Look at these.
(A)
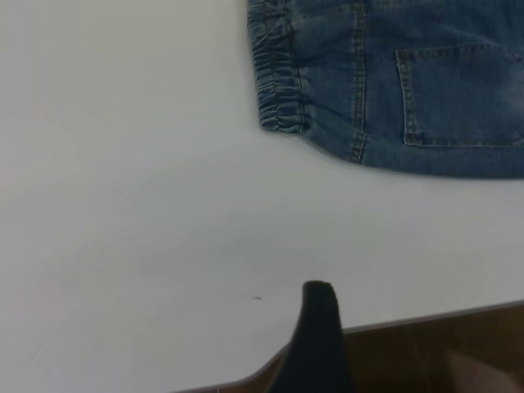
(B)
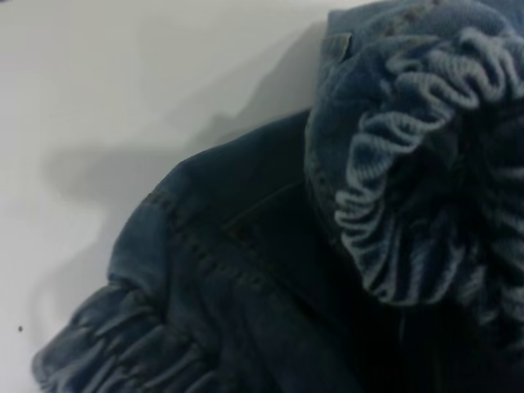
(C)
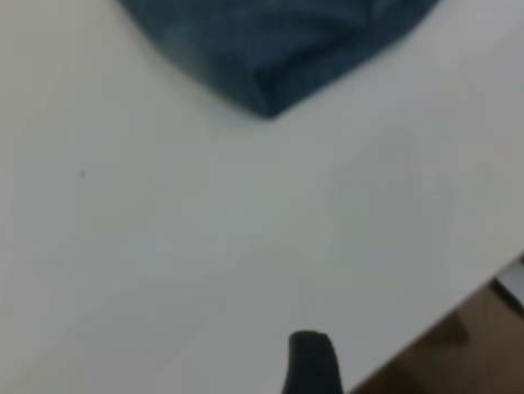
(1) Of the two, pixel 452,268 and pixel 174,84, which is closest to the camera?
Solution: pixel 452,268
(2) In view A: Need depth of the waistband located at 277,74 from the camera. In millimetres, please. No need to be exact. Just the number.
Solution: 484
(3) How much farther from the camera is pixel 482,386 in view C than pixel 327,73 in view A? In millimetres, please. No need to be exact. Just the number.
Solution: 840
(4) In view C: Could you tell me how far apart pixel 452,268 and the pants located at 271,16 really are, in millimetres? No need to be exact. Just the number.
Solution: 261
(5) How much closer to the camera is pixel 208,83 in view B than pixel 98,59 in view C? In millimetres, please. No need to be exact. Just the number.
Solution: 325
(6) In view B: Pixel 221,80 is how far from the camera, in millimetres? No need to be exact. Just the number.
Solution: 296
